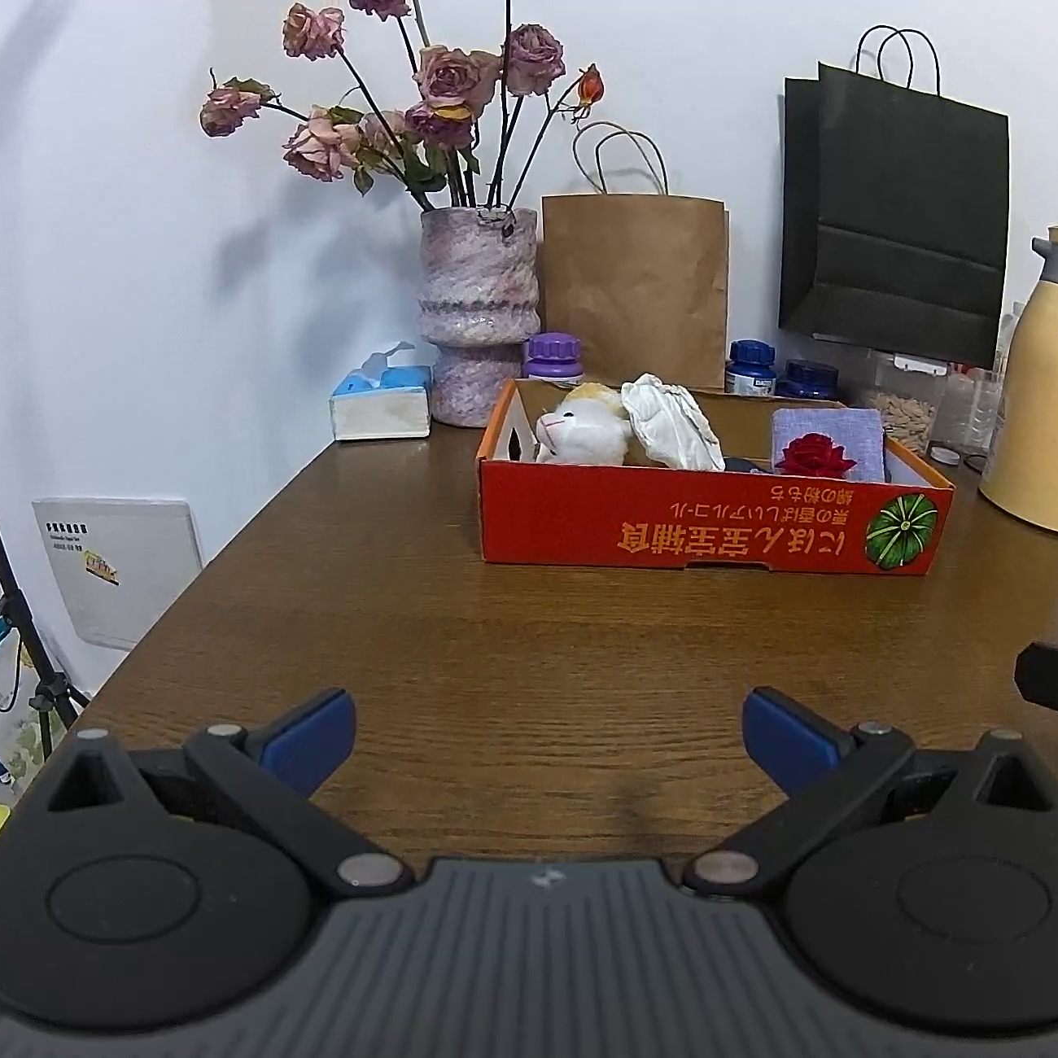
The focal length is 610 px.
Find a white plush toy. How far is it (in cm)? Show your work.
Position in the image: (588, 431)
Edge pixels: (535, 424), (629, 424)
Span in the image = 629 - 535 = 94 px
Actual span ≈ 6.2 cm
Distance = focal length · actual span / span in the image = 610 · 6.2 / 94 = 40.2 cm
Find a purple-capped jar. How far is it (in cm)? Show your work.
Position in the image: (552, 354)
Edge pixels: (526, 353), (579, 359)
Span in the image = √((579 - 526)² + (359 - 353)²) = 53 px
Actual span ≈ 5.4 cm
Distance = focal length · actual span / span in the image = 610 · 5.4 / 53 = 62.2 cm
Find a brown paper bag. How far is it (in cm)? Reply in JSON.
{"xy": [633, 277], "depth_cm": 60.2}
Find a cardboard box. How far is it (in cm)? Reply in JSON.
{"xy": [642, 512], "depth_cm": 36.5}
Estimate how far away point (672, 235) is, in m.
0.577
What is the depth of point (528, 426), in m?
0.565
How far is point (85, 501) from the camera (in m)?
0.835
